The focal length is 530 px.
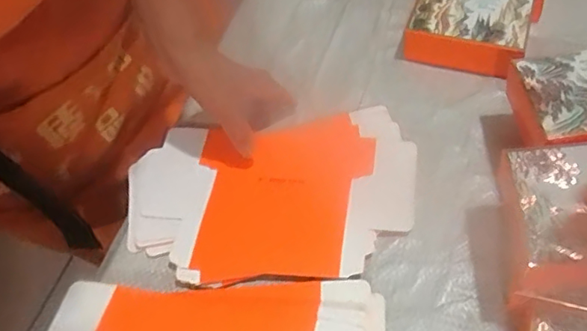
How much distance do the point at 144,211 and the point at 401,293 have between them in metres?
0.25

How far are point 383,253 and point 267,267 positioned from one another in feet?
0.33

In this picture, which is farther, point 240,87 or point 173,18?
point 240,87

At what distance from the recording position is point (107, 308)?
46.9 centimetres

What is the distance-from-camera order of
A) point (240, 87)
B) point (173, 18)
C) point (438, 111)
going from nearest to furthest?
1. point (173, 18)
2. point (240, 87)
3. point (438, 111)

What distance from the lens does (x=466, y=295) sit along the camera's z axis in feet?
1.43

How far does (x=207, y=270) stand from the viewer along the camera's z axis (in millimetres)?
479

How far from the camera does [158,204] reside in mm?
527

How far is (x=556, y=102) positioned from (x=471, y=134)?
4.52 inches

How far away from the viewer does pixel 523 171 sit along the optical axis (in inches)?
15.01

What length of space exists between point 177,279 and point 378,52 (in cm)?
31.9

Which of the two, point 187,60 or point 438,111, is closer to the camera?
point 187,60

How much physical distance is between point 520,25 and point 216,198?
359 millimetres

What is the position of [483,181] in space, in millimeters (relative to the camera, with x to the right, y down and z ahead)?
(181, 16, 482)

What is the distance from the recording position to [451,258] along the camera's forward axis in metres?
0.45

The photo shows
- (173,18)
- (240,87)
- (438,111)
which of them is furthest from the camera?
(438,111)

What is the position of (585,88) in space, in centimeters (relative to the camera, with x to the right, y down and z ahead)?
(24.7, -6.4, 40.7)

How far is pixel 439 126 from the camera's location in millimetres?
524

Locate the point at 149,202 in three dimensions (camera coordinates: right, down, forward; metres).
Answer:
(-0.130, 0.032, 0.530)

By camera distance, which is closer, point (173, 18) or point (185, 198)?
point (173, 18)

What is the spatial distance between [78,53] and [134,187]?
0.14 metres

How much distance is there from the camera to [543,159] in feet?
1.25

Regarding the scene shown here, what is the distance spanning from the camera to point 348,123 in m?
0.53
